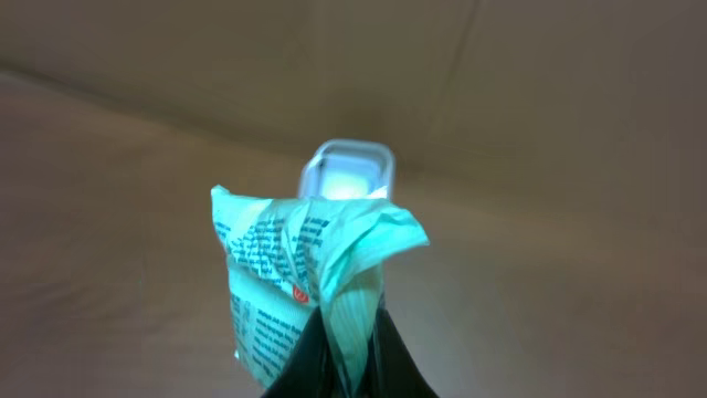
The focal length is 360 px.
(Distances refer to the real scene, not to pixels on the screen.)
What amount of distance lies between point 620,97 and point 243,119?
17.03 inches

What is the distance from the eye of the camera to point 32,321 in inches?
14.31

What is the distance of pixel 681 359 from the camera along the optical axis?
0.391 m

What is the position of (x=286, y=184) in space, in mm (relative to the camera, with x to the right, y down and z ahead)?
(-85, -18, 480)

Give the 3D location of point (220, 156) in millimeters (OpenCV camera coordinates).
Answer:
(-181, -57, 498)

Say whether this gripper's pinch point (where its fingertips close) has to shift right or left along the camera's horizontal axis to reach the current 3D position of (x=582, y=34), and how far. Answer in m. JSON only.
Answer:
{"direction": "right", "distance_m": 0.195}

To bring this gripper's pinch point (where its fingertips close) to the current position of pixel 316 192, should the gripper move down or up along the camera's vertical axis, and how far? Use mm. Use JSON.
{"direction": "up", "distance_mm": 40}

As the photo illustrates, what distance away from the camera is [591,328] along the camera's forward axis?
0.403 metres

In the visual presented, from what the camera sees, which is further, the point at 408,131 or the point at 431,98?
the point at 408,131

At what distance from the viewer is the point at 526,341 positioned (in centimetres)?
39.0

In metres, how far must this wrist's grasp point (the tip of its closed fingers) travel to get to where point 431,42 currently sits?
0.311

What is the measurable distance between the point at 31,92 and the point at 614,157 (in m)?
0.795

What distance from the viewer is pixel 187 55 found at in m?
0.424

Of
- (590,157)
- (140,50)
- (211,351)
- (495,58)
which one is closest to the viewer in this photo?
(495,58)

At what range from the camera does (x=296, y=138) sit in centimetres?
49.8

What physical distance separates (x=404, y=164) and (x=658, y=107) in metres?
0.268

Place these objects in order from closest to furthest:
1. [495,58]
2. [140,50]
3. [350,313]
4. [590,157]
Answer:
[350,313] < [495,58] < [590,157] < [140,50]

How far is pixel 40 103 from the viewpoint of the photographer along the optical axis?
1.729ft

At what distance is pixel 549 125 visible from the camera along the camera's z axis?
379 millimetres

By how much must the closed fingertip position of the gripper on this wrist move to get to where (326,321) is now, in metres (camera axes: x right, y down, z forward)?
(-0.005, -0.007, -0.015)

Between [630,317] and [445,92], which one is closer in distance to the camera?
[445,92]

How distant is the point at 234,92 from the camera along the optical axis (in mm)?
454

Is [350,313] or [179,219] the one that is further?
[179,219]

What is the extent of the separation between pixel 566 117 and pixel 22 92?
74.0 centimetres

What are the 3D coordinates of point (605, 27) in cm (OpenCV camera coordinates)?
(20.8, -13.9, 28.9)

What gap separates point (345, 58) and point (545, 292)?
1.162 ft

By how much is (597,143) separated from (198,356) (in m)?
0.472
